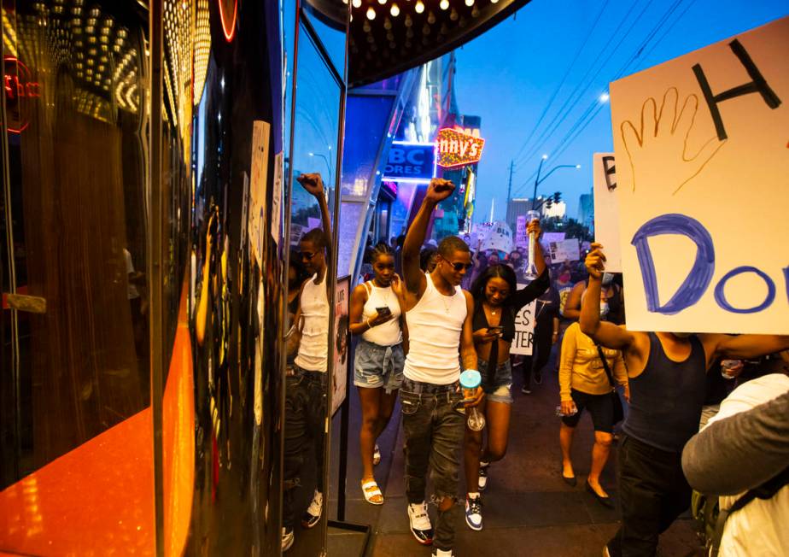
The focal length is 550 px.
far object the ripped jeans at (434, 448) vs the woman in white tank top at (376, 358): the woman in white tank top
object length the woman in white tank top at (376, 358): 1.60 meters
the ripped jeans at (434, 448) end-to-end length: 0.82 meters
